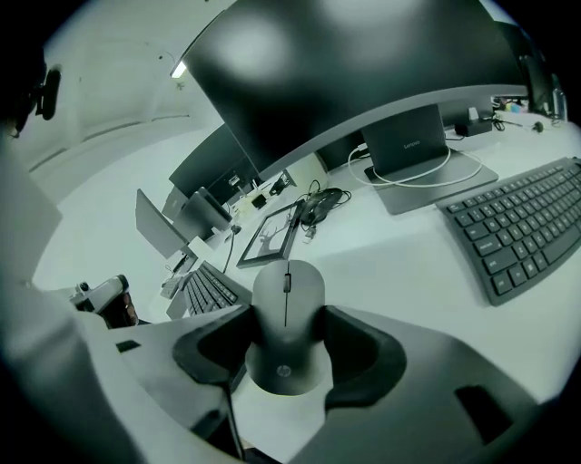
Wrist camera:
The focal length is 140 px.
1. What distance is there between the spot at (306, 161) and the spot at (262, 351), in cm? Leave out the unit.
35.2
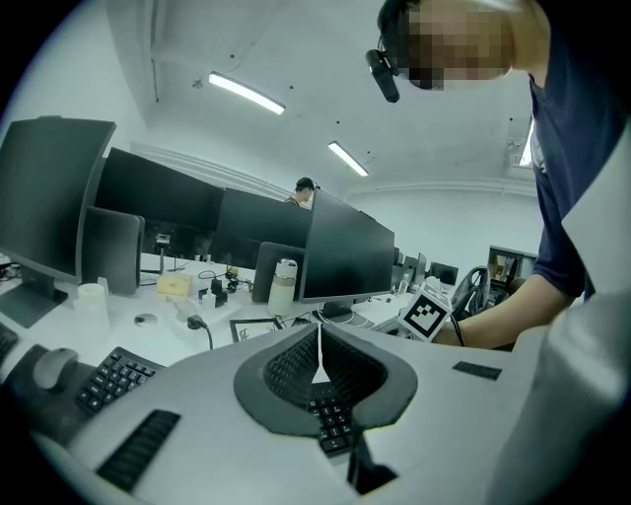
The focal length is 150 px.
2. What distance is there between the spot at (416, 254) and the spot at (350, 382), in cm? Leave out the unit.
376.2
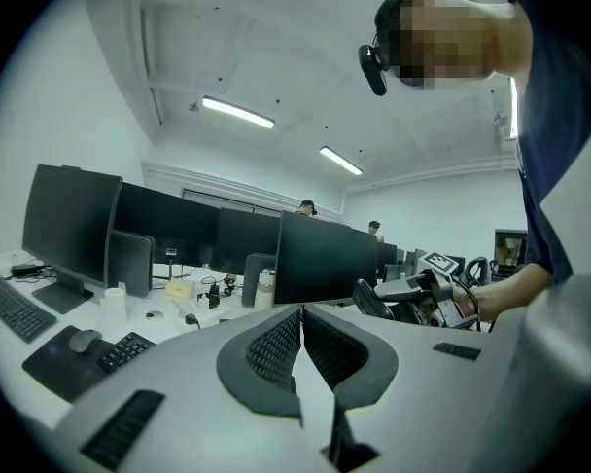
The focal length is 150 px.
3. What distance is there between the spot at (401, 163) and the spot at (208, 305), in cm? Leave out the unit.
455.6
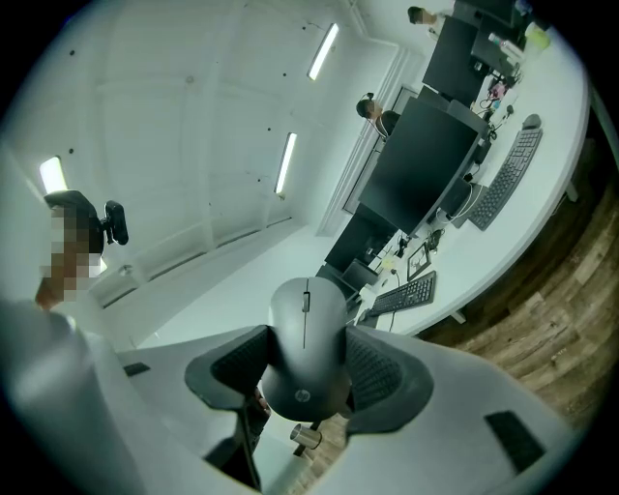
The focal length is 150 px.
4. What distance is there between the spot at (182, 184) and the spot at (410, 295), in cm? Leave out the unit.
289.4
